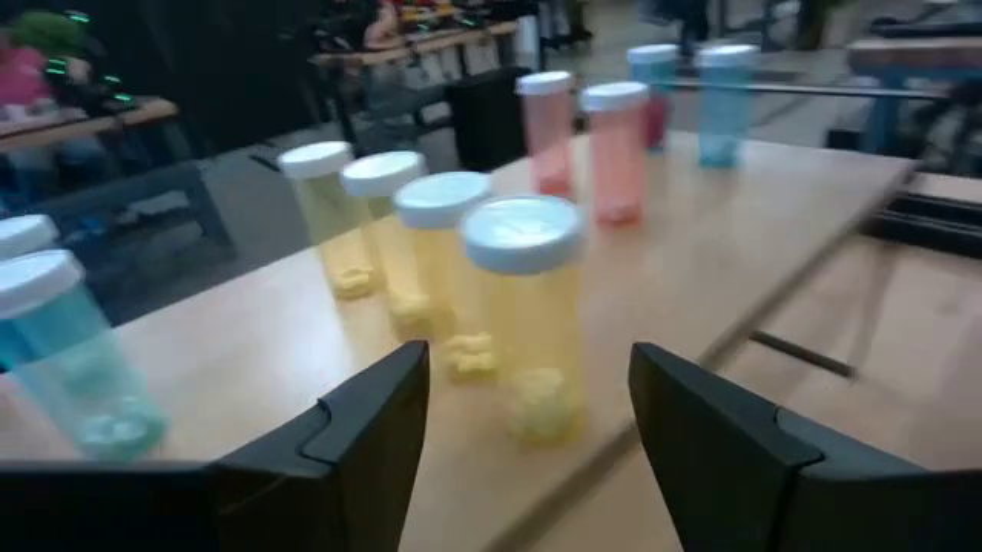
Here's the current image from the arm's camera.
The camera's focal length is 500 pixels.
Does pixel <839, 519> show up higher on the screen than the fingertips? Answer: No.
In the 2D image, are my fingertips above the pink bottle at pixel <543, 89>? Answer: No.
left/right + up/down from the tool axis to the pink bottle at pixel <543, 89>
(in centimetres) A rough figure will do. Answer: Adjust 1 cm to the right and 6 cm up.
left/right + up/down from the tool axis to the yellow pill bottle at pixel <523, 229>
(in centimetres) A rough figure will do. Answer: Adjust 0 cm to the left and 3 cm up.
